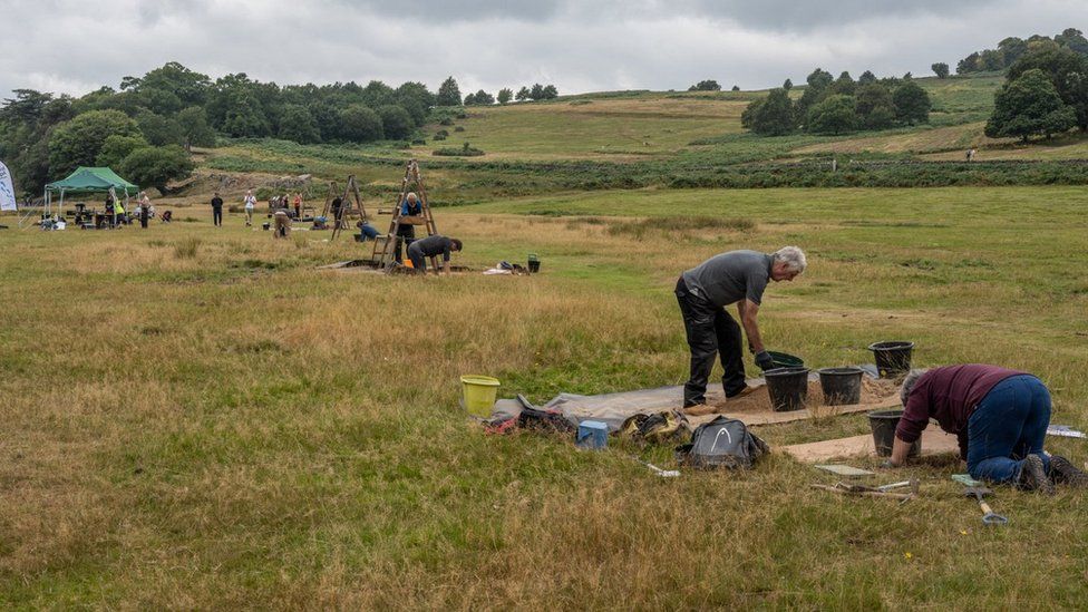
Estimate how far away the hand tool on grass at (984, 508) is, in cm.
605.1
